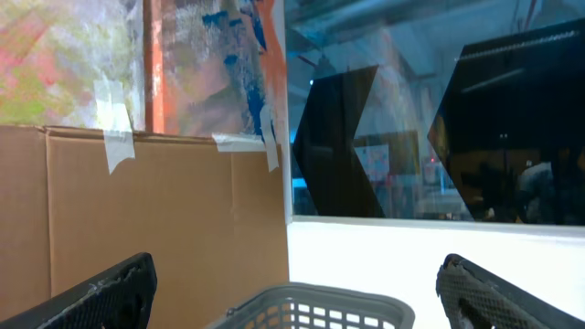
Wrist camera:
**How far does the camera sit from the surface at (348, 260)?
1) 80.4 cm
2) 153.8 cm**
1

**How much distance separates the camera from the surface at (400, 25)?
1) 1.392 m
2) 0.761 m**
2

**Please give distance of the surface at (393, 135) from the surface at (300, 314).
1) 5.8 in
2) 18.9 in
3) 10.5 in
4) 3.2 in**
2

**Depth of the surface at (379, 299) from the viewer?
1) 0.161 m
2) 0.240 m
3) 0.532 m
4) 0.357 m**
3

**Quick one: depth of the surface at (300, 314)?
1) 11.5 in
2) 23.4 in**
2

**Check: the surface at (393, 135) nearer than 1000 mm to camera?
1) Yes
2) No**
1

